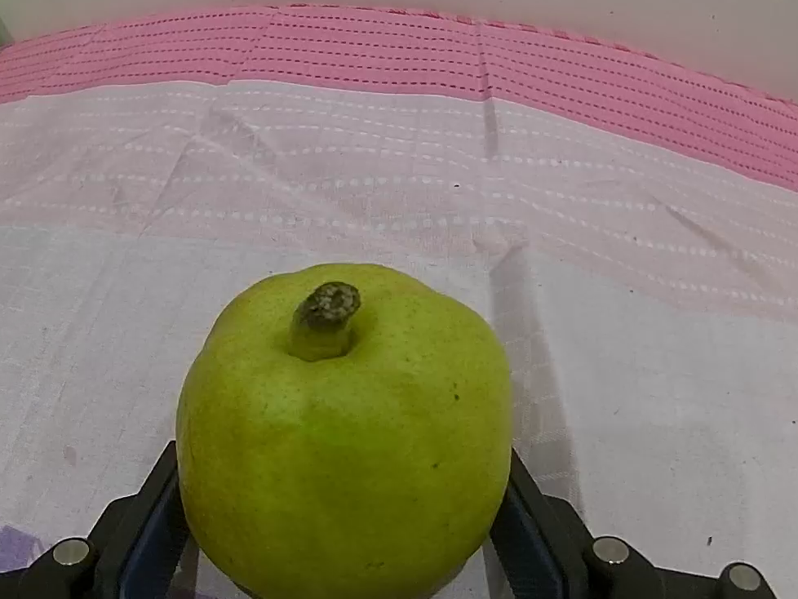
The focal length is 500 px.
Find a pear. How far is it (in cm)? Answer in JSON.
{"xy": [343, 445], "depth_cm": 6.9}
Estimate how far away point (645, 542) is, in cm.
10.2
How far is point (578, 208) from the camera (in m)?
0.180
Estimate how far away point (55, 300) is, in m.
0.155
